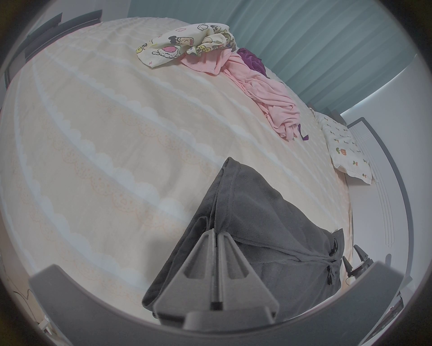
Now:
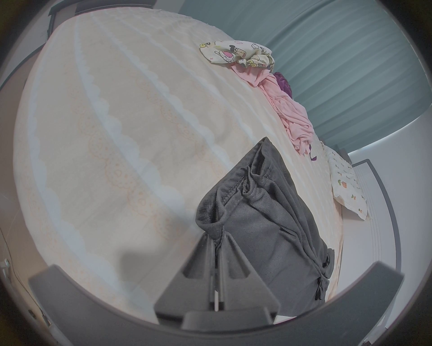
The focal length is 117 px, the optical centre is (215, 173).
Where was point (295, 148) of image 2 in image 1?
[280, 137]
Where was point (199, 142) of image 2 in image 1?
[142, 208]
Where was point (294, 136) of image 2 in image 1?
[277, 123]
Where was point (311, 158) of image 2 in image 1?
[302, 137]
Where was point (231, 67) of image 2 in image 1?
[181, 61]
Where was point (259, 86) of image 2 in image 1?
[223, 71]
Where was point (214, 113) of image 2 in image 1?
[155, 152]
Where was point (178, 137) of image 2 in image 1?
[118, 212]
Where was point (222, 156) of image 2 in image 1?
[175, 210]
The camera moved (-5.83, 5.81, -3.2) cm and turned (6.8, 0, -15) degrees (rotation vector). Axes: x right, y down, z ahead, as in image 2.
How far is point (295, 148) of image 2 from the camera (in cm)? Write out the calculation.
Same point in image 1: (280, 137)
Lens distortion: too large to triangulate
Depth by eye ≈ 30.1 cm
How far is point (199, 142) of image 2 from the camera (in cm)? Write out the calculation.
Same point in image 1: (142, 208)
Lens distortion: too large to triangulate
Depth by eye ≈ 12.4 cm
